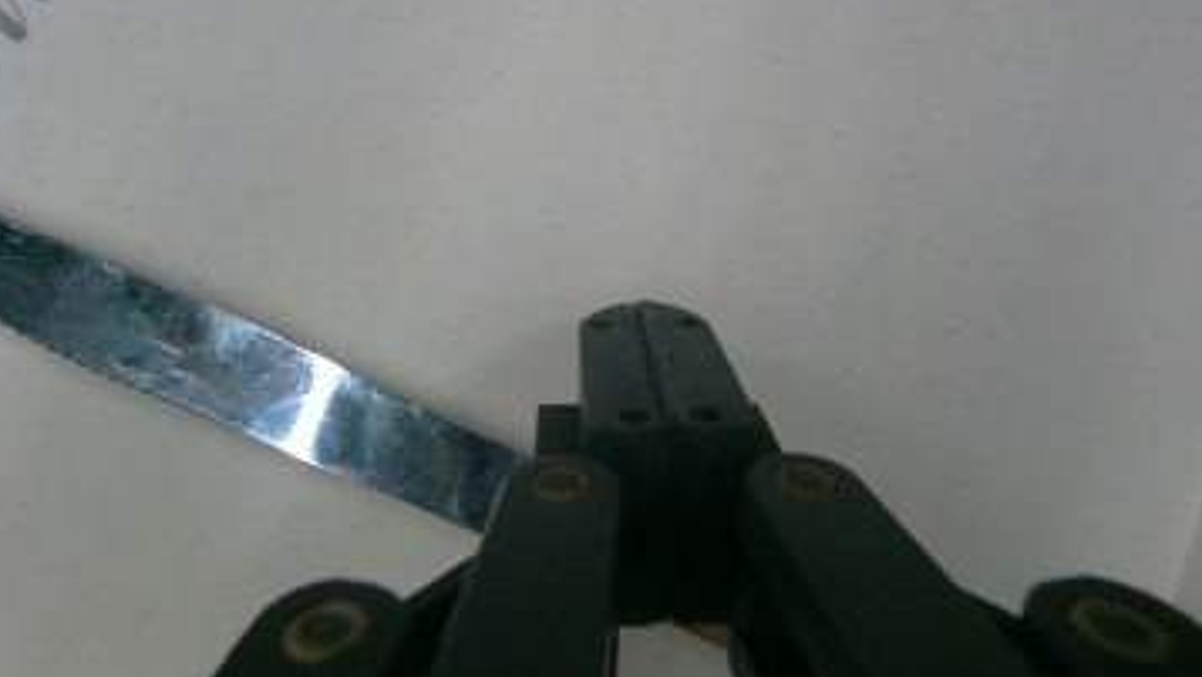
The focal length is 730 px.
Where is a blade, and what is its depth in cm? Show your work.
Location: (183, 362)
Edges: (157, 395), (198, 302)
Size in pixels = sqrt((198 - 157)^2 + (395 - 302)^2) = 102 px
Actual size: about 1.5 cm
Distance = focal length * actual size / size in pixels = 730 * 1.5 / 102 = 10.7 cm
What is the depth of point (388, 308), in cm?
11.5
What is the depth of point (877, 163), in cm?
12.1
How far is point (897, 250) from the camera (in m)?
0.120
